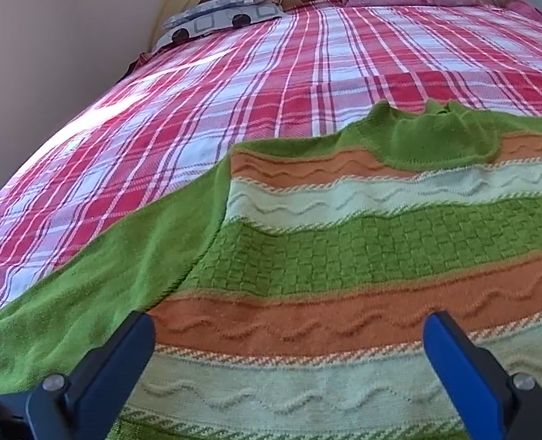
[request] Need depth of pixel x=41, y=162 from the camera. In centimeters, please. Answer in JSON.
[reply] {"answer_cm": 52.1}
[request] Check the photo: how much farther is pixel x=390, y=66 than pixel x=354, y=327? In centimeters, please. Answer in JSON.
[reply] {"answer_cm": 26.4}
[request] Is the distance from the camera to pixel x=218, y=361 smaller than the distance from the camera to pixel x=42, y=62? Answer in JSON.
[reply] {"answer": true}
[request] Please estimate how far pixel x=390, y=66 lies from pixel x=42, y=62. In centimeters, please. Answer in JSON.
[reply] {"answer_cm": 175.0}
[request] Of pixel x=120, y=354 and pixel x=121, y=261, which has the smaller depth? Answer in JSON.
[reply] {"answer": "pixel x=120, y=354"}
